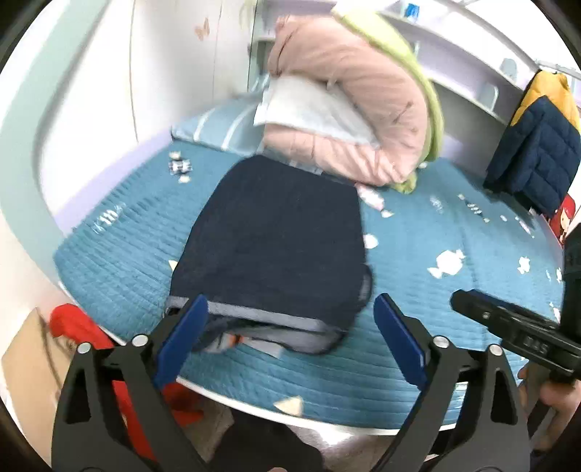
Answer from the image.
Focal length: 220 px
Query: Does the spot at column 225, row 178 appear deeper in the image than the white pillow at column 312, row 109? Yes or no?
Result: No.
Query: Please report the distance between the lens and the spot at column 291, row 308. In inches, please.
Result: 9.3 inches.
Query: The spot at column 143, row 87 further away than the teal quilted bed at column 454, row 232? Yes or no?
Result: No.
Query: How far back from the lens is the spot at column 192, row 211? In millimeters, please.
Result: 435 millimeters.
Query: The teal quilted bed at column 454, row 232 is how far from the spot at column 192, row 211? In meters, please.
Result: 0.700 meters.
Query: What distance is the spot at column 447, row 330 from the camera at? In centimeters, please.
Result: 31.7 centimeters.
